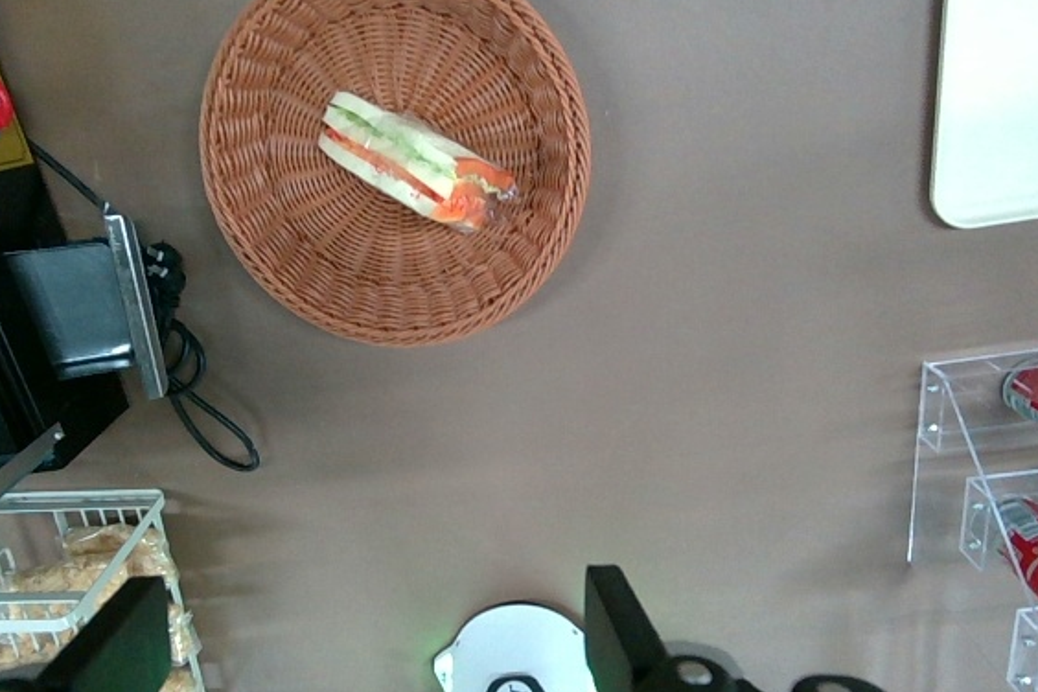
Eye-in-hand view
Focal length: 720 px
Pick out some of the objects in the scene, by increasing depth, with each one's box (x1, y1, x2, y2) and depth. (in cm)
1. wrapped sandwich: [318, 92, 517, 232]; 48.6 cm
2. bread in plastic bag: [6, 554, 129, 620]; 66.9 cm
3. bread in plastic bag: [63, 523, 179, 583]; 69.3 cm

